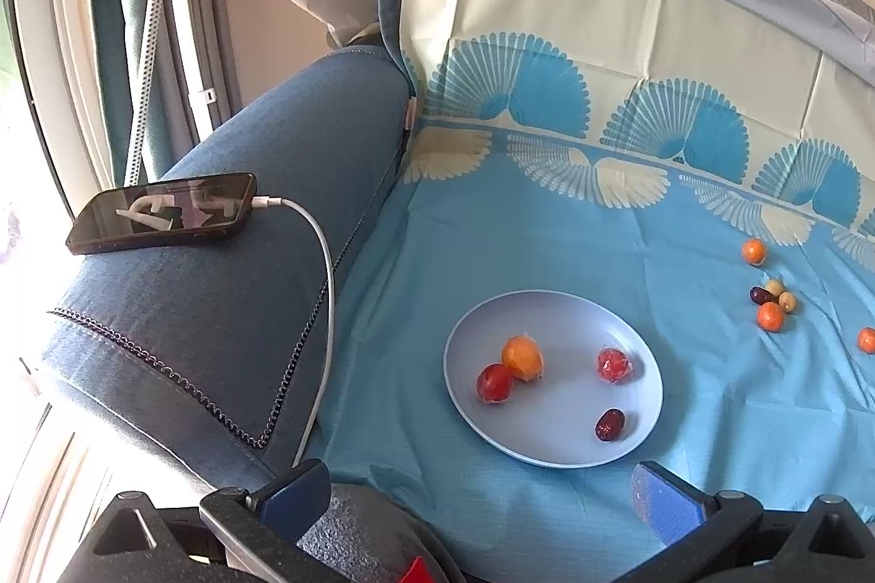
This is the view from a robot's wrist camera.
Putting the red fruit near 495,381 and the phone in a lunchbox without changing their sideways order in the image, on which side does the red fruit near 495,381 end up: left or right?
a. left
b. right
b. right
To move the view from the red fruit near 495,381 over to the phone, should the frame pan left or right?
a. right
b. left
b. left
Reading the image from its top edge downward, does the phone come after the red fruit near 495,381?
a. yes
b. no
b. no
